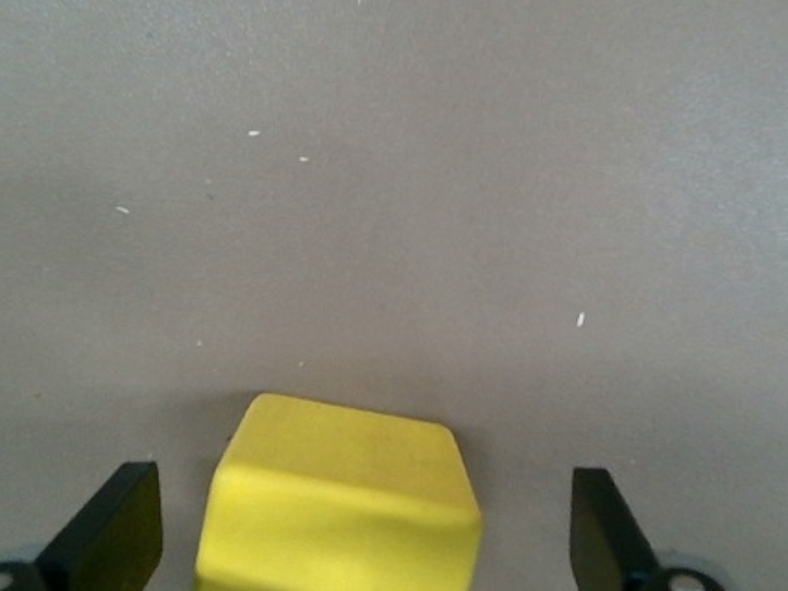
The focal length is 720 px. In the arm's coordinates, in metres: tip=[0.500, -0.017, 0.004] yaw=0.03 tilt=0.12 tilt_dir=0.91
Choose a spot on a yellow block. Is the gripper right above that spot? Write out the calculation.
Yellow block: at (338, 545)
Where the gripper would land: (372, 486)
Error right in the image ≈ -0.006 m
Error up in the image ≈ 0.005 m (measured parallel to the ground, though from here the point appears below the landing spot)
Image right, in the arm's axes = (cos(yaw), sin(yaw)) = (cos(0.03), sin(0.03)) = (1.000, 0.030)
Image up, in the arm's axes = (-sin(yaw), cos(yaw)) = (-0.030, 1.000)
Move = error right * image right + error up * image up = -0.006 * (1.000, 0.030) + 0.005 * (-0.030, 1.000) = (-0.006, 0.005) m
Goal = tip + move = (0.500, -0.017) + (-0.006, 0.005) = (0.494, -0.012) m
Distance to move = sqrt((-0.006)^2 + 0.005^2) = 0.008 m
Lined up (within 0.02 m)? 0.008 < 0.02, so yes
